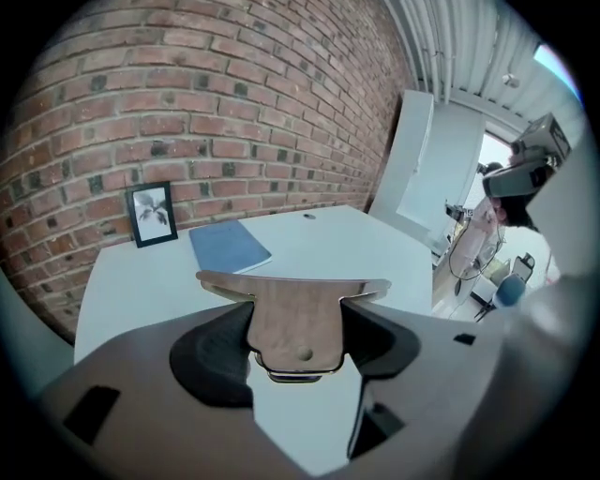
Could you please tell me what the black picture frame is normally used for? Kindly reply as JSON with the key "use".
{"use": "displaying a photo or picture"}
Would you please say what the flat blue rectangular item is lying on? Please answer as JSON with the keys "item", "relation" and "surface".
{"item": "flat blue rectangular item", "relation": "on", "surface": "white table"}
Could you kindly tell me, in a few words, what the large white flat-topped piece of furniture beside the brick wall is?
A table or desk
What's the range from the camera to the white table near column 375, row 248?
47.8 centimeters.
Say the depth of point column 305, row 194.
65.3 centimeters.
